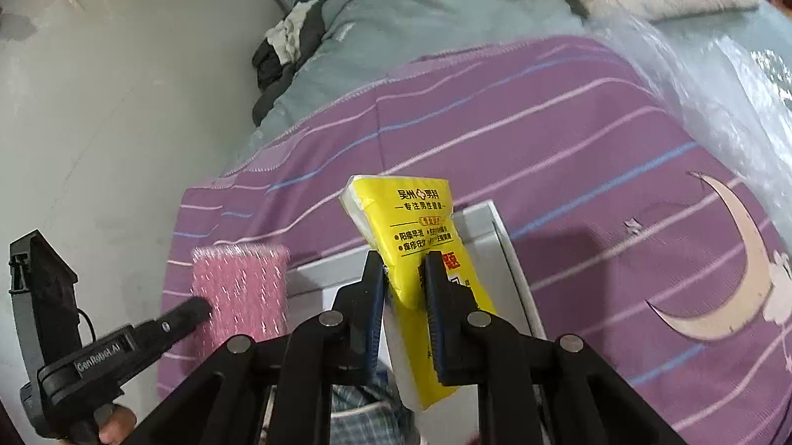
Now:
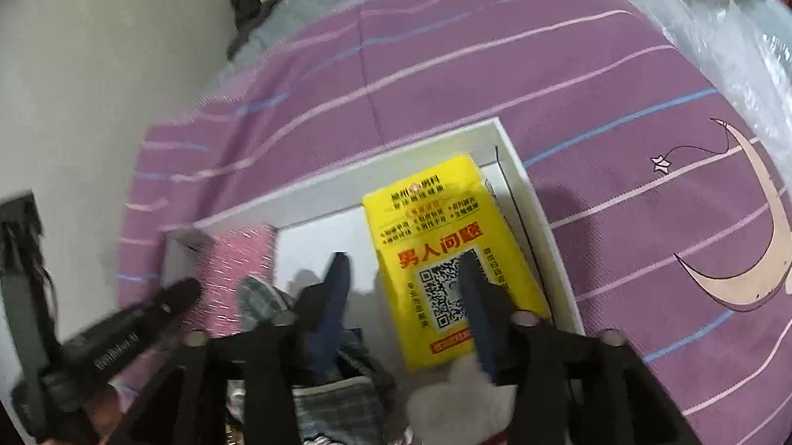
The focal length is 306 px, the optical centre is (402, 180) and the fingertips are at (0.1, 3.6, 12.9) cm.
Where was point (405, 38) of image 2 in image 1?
[416, 123]
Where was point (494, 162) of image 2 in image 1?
[490, 234]
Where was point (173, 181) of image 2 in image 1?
[213, 243]
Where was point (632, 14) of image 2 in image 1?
[616, 79]
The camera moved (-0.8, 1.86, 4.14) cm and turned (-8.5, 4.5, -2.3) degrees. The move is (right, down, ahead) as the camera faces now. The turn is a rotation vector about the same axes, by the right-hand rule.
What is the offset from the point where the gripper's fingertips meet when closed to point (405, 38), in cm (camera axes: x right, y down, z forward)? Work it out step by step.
Same point in image 1: (416, 123)
Lens distortion: too large to triangulate
Estimated depth: about 20.7 cm
Right of the camera: about 0.2 cm
Down from the camera: about -10.4 cm
From the fingertips = (right, down, depth) - fingertips = (0.2, -10.4, 20.7) - (0.1, 3.6, 12.9) = (0.1, -14.0, 7.8) cm
Would closing now pinch that exact spot? no
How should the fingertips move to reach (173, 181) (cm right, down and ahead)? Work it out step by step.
Same point in image 1: (213, 243)
Lens distortion: too large to triangulate
Estimated depth: about 23.2 cm
Right of the camera: about -21.9 cm
Down from the camera: about 0.1 cm
From the fingertips = (right, down, depth) - fingertips = (-21.9, 0.1, 23.2) - (0.1, 3.6, 12.9) = (-22.0, -3.5, 10.3) cm
Would closing now pinch that exact spot? no
